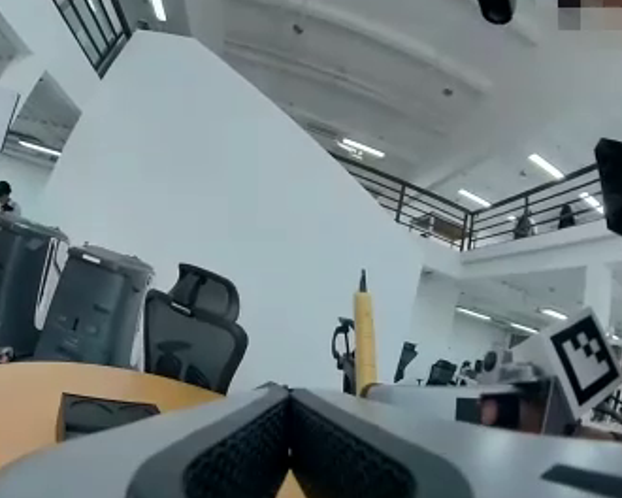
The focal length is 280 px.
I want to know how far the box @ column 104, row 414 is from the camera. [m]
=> 0.42 meters
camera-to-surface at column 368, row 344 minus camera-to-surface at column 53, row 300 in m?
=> -1.33 meters
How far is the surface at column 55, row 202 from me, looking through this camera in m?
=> 2.27 meters
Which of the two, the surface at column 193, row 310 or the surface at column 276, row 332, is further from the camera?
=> the surface at column 276, row 332
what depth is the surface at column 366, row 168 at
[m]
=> 4.96 meters
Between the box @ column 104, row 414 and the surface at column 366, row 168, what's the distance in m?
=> 5.06 meters
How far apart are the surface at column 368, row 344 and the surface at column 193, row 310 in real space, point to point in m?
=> 0.93 meters
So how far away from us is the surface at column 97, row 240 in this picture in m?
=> 2.32 meters
